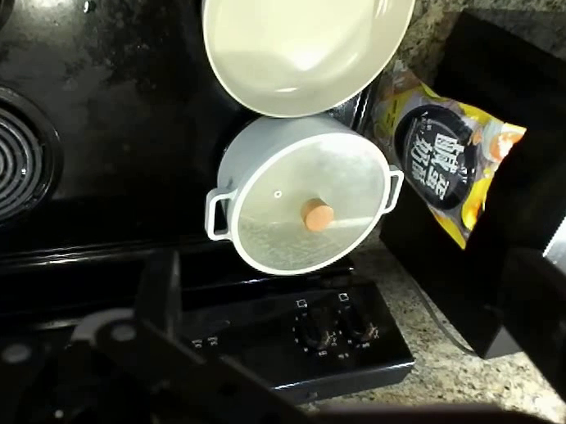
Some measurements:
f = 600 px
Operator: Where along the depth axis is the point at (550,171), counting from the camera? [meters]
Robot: About 0.877 meters.
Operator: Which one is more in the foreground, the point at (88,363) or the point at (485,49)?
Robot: The point at (88,363) is the nearer one.
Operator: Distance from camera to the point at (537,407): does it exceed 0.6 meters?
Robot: Yep.
